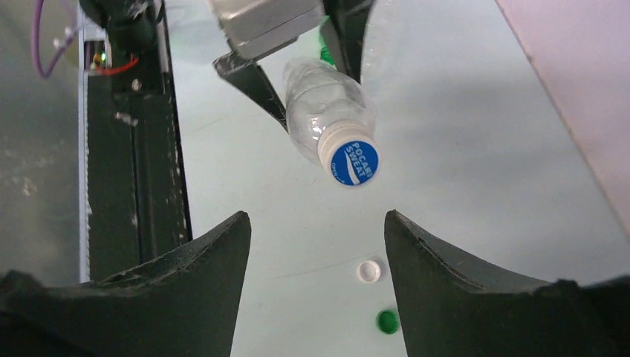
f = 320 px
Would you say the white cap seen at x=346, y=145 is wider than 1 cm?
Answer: Yes.
